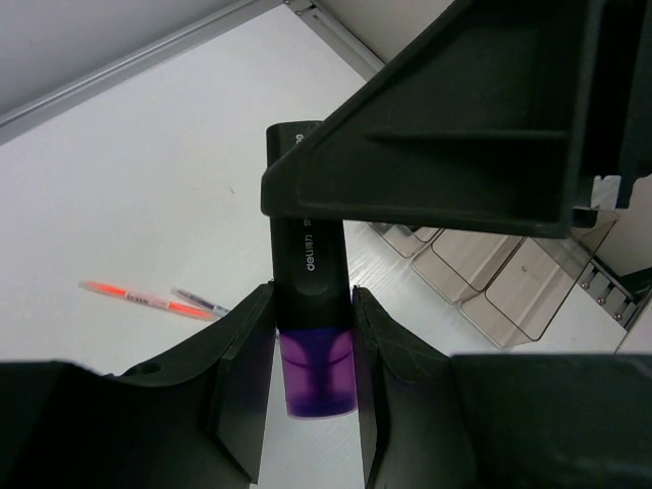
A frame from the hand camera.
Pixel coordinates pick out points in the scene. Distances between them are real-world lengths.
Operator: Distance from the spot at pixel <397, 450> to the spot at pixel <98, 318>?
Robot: Approximately 446 mm
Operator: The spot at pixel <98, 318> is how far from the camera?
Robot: Approximately 423 mm
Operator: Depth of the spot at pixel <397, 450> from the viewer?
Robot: Approximately 63 mm
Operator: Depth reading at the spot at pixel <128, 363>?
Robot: Approximately 413 mm
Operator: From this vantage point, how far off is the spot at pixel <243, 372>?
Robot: Approximately 95 mm
